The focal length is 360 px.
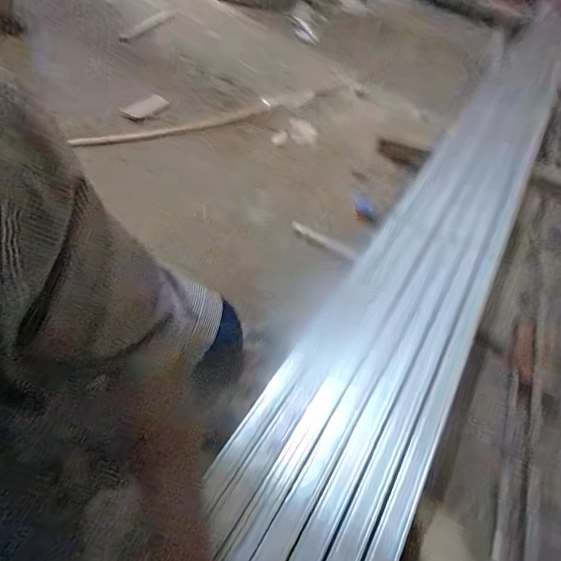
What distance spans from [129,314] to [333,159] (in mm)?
1228

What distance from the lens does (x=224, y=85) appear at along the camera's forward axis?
1.573 metres

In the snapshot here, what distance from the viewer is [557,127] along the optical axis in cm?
195.7

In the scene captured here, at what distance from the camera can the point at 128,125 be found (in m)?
1.262

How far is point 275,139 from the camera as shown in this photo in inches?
55.82

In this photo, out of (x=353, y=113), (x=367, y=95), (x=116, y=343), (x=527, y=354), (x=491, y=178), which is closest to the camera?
(x=116, y=343)

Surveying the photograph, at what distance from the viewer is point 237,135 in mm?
1345

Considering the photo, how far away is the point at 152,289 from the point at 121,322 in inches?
1.53

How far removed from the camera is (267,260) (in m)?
1.070

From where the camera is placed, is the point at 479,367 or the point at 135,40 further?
the point at 135,40

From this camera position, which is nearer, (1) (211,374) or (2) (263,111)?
(1) (211,374)

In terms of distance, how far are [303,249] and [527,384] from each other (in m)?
0.665

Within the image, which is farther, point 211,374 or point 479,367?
point 479,367

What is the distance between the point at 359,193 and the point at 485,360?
67.7cm

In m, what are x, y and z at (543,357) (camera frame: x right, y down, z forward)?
(0.658, 0.192, 0.910)

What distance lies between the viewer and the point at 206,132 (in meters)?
1.320

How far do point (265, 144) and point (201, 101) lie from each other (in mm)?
386

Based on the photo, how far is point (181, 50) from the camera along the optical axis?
5.573 feet

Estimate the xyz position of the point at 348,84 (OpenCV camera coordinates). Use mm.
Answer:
(343, -996, 1846)

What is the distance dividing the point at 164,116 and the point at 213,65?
1.773 ft

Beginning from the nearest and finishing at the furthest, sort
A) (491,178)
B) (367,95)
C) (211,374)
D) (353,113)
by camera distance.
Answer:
(211,374) → (491,178) → (353,113) → (367,95)

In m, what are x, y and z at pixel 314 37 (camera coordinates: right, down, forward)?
(0.210, -1.491, 2.233)

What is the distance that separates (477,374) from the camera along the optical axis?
0.970 metres
